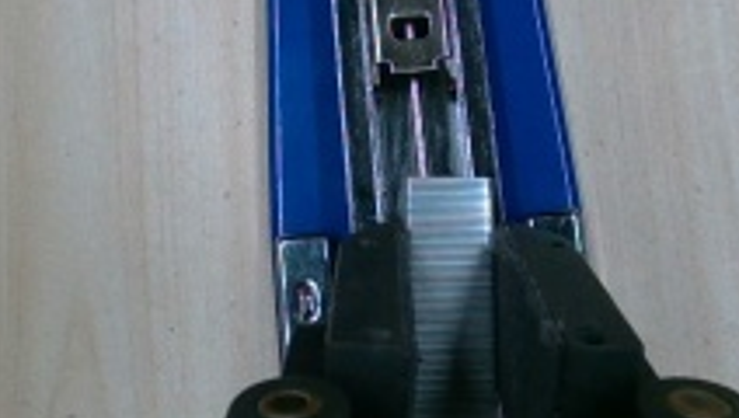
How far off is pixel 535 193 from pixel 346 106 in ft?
0.120

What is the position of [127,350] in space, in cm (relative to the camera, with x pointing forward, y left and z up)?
(14.8, 4.7, -2.8)

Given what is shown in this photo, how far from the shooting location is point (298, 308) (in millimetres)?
120

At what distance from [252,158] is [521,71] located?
0.179 feet

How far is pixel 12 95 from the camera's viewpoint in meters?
0.157

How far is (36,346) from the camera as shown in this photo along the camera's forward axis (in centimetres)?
15.0

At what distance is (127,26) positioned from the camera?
0.515 ft

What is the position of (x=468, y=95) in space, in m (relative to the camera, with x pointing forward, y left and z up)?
(0.132, -0.017, 0.020)

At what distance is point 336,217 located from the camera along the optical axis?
12.4cm

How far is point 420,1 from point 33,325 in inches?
3.83

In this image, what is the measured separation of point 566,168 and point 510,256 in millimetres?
48

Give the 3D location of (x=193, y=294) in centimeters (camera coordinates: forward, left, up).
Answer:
(14.9, 3.4, -1.7)

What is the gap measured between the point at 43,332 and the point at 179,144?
46 millimetres

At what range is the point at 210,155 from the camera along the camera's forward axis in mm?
152

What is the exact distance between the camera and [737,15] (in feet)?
0.488

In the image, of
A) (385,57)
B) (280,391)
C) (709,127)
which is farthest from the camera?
(709,127)

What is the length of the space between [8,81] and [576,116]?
0.115 meters

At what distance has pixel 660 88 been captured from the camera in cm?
14.8

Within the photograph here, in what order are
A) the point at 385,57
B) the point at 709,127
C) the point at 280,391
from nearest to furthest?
the point at 280,391, the point at 385,57, the point at 709,127

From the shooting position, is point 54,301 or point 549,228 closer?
point 549,228

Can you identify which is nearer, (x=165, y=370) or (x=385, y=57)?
(x=385, y=57)

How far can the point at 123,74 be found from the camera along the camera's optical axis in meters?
0.156

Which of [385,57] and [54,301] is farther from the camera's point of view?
[54,301]
